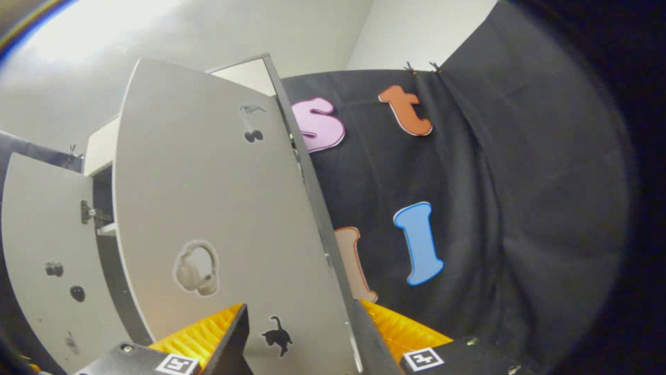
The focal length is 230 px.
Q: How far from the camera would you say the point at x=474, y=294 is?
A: Approx. 0.722 meters
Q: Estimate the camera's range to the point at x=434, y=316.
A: Approx. 0.681 meters
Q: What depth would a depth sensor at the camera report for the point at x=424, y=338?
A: Approx. 0.081 meters
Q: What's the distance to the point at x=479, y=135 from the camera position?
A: Approx. 0.863 meters
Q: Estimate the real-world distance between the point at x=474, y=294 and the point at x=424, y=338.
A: Approx. 0.959 meters
